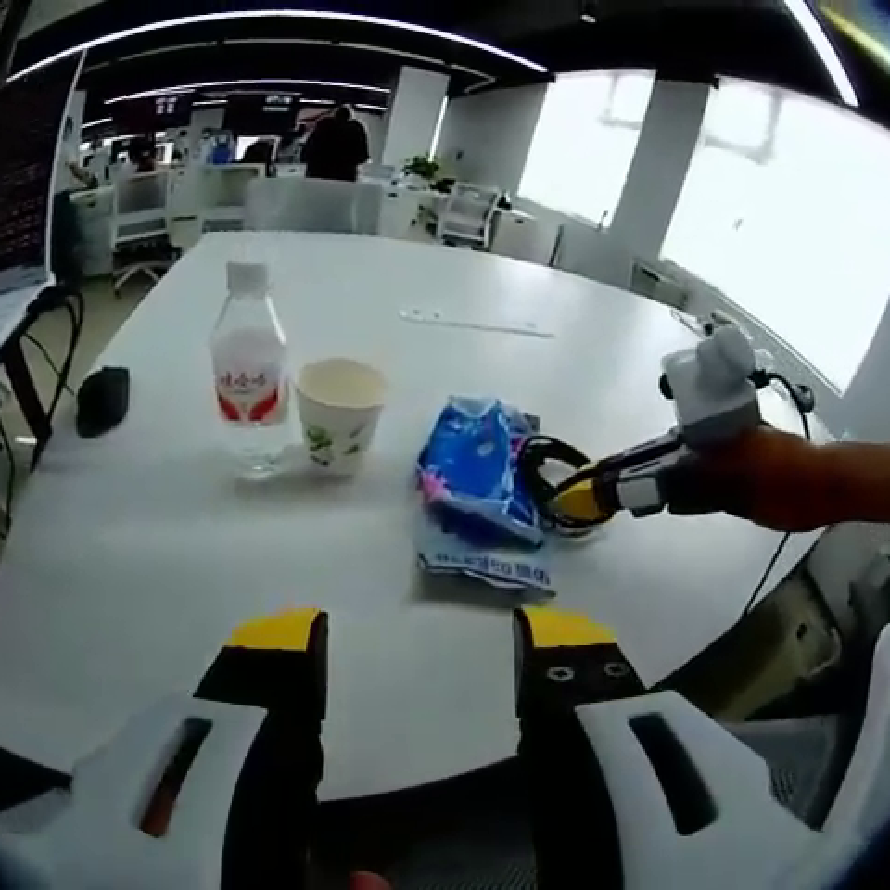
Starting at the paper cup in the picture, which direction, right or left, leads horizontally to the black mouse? left
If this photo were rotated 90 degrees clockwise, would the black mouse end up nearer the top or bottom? top
